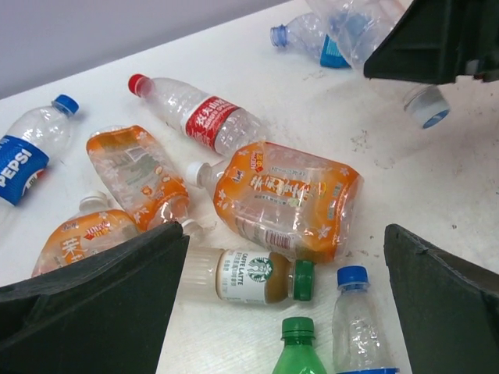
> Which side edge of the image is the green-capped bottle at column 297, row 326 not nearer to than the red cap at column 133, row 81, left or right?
left
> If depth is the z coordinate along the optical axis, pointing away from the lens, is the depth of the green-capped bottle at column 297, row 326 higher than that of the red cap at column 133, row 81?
no
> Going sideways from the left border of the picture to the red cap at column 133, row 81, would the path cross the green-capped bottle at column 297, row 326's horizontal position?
no
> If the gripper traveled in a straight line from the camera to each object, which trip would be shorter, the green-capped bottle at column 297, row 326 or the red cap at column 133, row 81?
the green-capped bottle
